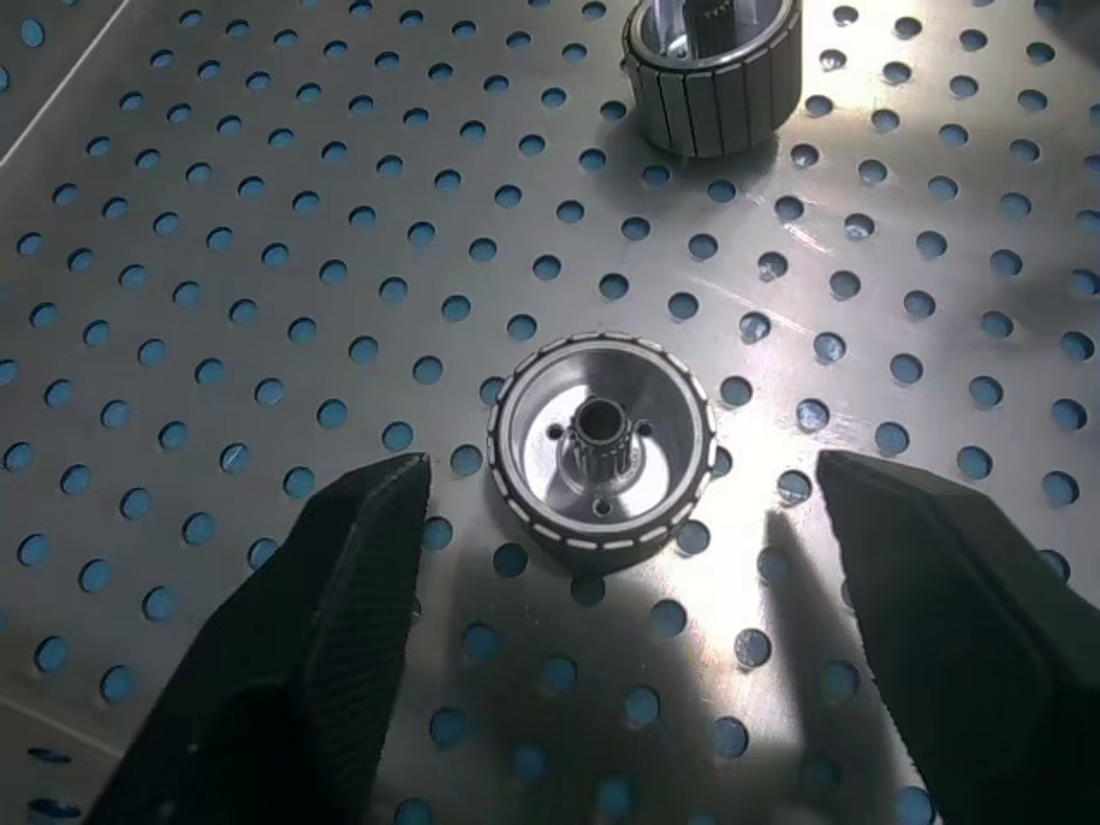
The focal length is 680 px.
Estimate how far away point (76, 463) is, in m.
0.137
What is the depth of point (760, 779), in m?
0.106
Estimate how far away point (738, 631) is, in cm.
11.4
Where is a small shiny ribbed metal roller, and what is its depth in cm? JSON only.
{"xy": [712, 64], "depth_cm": 12.6}
